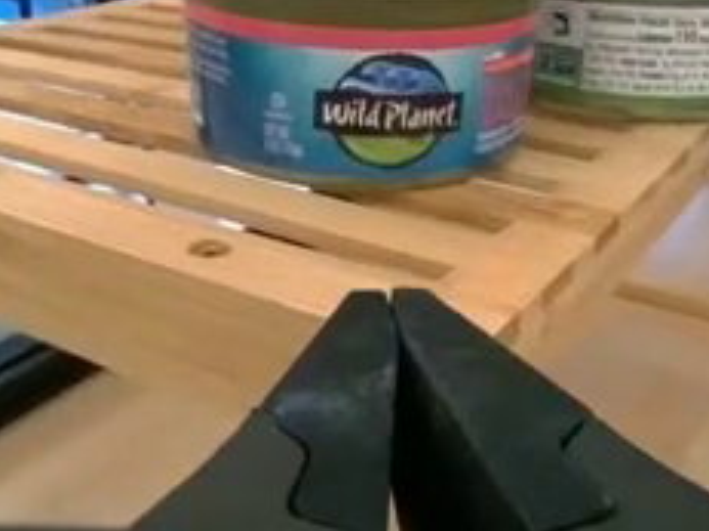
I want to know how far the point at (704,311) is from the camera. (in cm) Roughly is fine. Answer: Around 52 centimetres.
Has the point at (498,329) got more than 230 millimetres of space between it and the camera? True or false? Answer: false
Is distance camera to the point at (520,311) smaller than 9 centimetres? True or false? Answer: false
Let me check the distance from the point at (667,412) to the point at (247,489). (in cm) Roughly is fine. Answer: Close to 40 centimetres.
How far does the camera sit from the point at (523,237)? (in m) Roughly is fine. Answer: That's 0.19 metres.
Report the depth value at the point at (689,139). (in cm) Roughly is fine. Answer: The point at (689,139) sits about 25 centimetres away.
